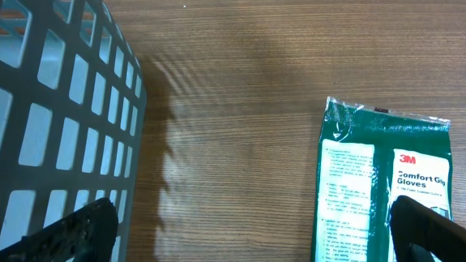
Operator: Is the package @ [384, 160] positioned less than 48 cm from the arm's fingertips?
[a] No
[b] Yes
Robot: [b] Yes
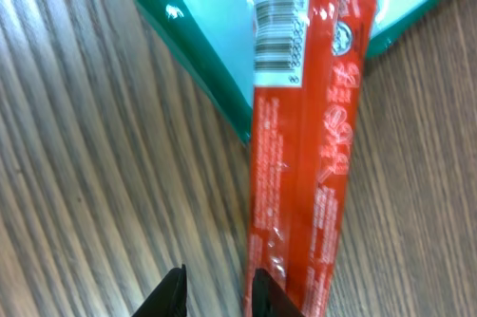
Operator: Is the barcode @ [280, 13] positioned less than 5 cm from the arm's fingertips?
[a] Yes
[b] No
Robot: [b] No
